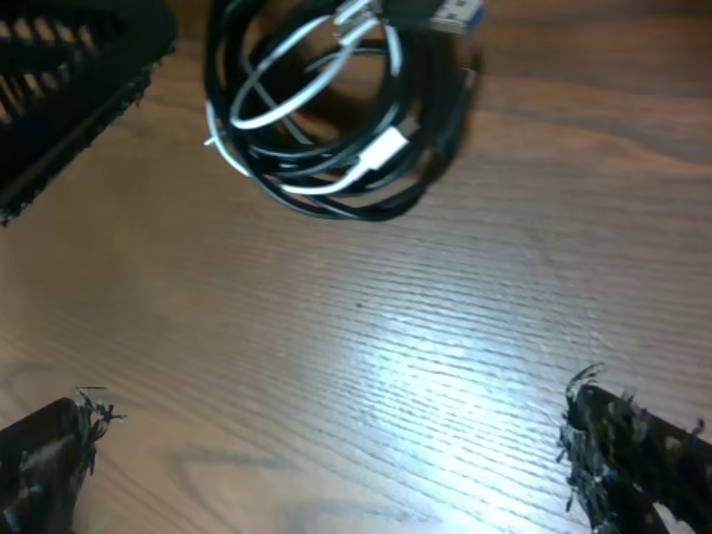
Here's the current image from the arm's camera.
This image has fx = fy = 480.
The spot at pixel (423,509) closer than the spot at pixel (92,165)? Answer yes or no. Yes
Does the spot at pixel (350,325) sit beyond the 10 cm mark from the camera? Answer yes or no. Yes
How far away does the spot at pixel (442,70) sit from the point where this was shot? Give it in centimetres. Measured from the camera, the spot at pixel (442,70) is 18.6 cm away.
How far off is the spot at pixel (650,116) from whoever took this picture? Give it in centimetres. The spot at pixel (650,116) appears at a camera distance of 17.8 cm.
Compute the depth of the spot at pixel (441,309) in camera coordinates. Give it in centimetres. Along the camera's viewing axis, the spot at pixel (441,309) is 22.3 cm out.
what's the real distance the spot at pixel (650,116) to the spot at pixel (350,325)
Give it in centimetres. The spot at pixel (650,116) and the spot at pixel (350,325) sit about 15.0 cm from each other.
